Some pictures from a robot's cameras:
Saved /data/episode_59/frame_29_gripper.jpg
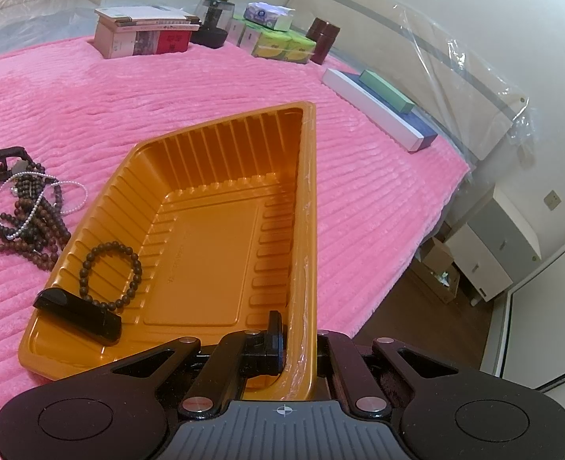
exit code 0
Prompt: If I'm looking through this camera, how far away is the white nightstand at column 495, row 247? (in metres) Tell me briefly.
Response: Around 1.118 m.

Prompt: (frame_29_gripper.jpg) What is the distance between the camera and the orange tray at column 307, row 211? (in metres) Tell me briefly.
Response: Maybe 0.147 m.

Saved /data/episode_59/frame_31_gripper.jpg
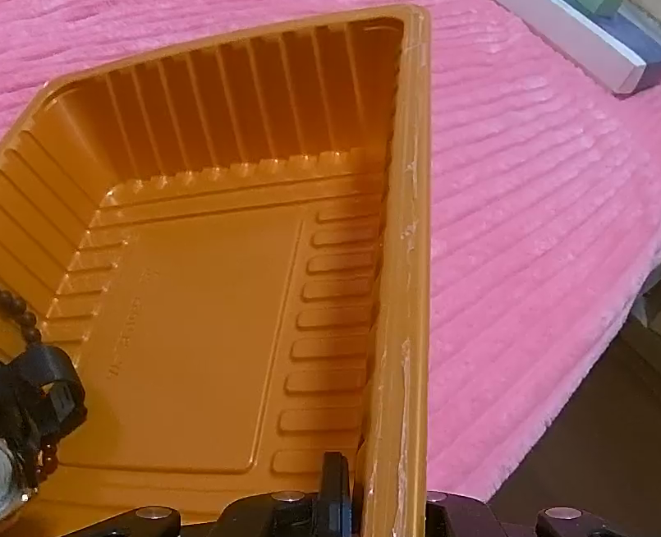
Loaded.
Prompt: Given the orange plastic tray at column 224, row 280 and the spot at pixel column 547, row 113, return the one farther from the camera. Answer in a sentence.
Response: It would be the spot at pixel column 547, row 113.

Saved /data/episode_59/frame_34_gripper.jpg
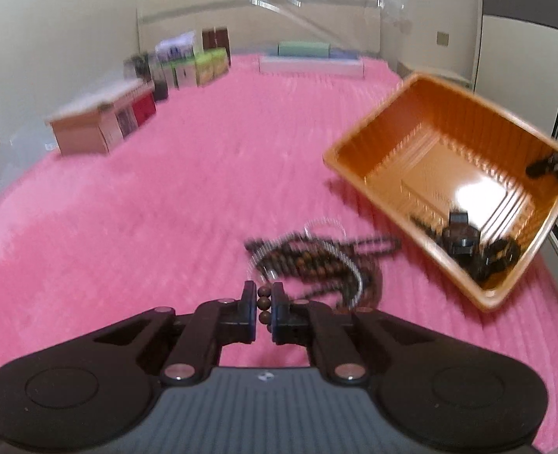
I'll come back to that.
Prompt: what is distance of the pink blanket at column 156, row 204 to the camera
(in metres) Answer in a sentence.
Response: The camera is 0.344 m from the pink blanket at column 156, row 204.

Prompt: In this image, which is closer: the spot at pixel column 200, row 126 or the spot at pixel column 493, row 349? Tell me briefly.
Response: The spot at pixel column 493, row 349, it seems.

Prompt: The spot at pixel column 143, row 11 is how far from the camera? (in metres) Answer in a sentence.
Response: The spot at pixel column 143, row 11 sits about 1.375 m away.

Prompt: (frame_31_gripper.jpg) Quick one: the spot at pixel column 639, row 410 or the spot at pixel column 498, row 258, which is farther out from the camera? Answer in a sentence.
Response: It's the spot at pixel column 639, row 410.

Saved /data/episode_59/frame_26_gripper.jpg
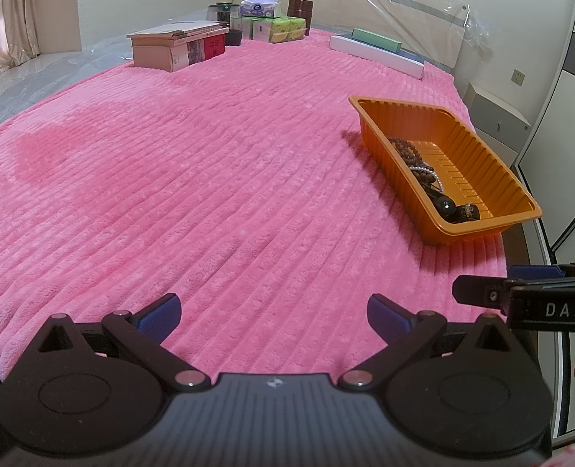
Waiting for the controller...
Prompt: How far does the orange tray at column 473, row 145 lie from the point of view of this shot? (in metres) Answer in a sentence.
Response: Its depth is about 0.362 m.

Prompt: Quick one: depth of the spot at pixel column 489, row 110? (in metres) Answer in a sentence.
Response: It's about 1.150 m away.

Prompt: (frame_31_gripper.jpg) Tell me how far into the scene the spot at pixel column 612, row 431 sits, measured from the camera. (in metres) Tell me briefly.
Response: 1.064 m or so.

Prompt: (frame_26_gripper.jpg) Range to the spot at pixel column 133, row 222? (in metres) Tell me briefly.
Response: 0.243 m, roughly.

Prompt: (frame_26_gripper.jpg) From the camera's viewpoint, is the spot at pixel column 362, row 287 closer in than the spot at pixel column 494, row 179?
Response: yep

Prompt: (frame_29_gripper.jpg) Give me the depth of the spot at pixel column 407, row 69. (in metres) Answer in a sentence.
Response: I'd say 1.299 m.

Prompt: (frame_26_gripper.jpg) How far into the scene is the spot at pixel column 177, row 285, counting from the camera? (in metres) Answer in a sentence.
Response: I'd estimate 0.207 m.

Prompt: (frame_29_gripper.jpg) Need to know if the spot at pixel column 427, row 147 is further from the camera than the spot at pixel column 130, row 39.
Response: yep

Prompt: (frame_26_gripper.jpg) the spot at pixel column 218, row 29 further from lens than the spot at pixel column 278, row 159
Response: yep

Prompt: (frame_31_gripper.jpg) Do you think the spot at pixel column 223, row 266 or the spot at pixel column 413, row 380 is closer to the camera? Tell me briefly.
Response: the spot at pixel column 413, row 380

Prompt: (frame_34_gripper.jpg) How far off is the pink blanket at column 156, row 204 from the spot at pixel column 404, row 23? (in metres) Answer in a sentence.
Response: That's roughly 1.754 m.

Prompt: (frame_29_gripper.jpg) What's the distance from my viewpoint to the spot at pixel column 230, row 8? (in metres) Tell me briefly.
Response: About 0.674 m from the camera.

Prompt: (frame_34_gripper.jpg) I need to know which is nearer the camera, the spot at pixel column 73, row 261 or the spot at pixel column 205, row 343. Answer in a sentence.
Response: The spot at pixel column 205, row 343 is nearer the lens.

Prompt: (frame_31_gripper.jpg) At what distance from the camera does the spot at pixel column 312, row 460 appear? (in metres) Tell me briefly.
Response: Around 0.184 m.

